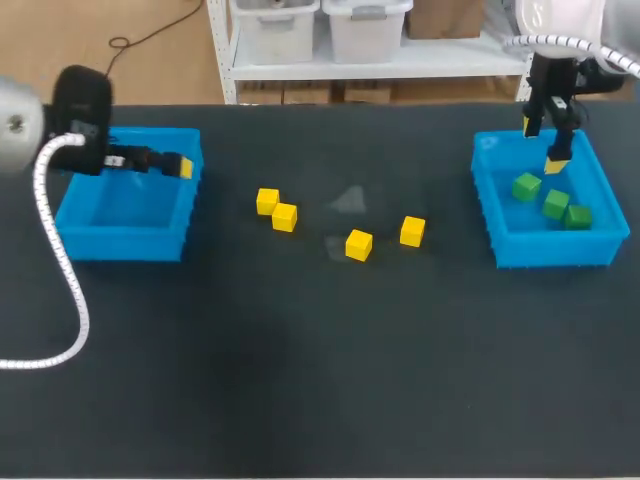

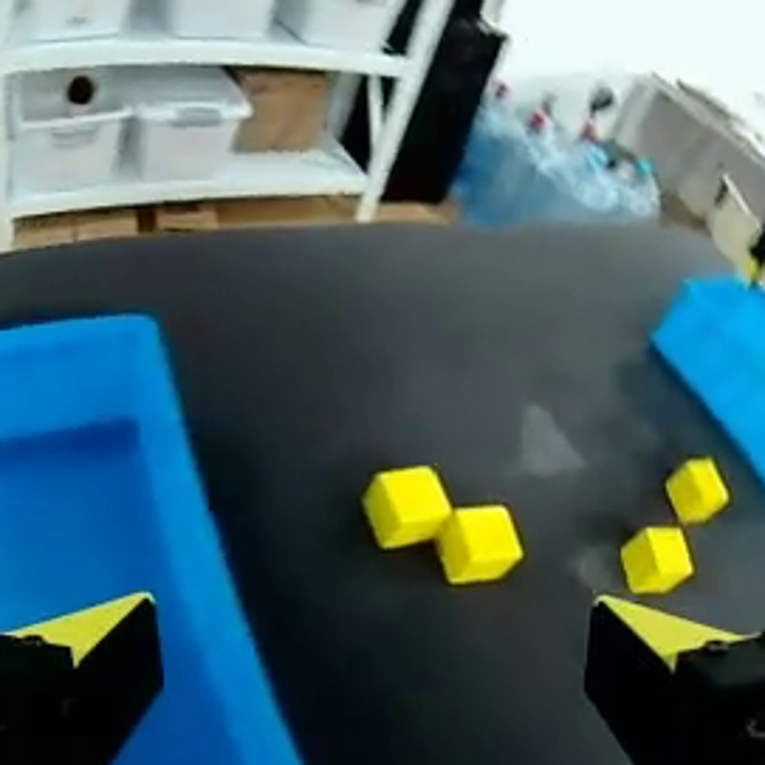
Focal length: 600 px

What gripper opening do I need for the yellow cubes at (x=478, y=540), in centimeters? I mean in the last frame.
4.4
